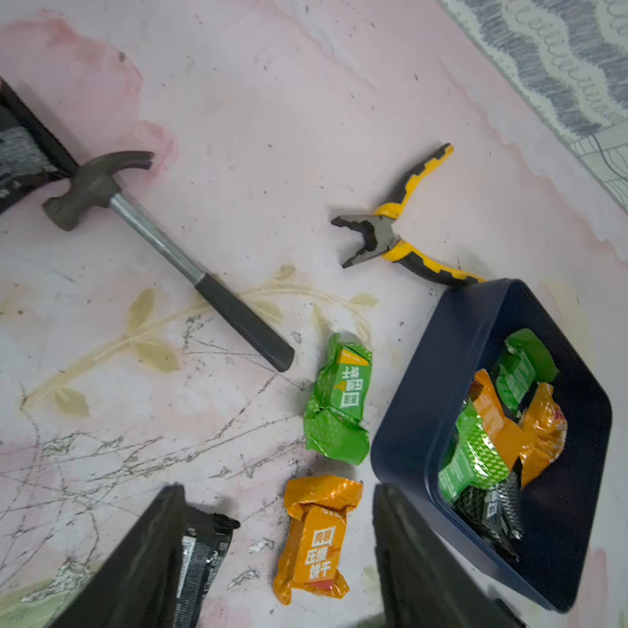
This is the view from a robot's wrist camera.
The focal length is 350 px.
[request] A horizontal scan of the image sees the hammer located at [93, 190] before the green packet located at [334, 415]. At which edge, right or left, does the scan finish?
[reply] Right.
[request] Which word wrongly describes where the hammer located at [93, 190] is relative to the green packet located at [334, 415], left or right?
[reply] Right.
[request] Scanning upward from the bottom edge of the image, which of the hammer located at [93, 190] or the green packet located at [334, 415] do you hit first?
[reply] The green packet.
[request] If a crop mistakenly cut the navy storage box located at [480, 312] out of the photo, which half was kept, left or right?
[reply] Left.
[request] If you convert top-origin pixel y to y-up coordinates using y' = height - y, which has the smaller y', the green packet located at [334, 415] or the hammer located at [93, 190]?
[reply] The green packet.
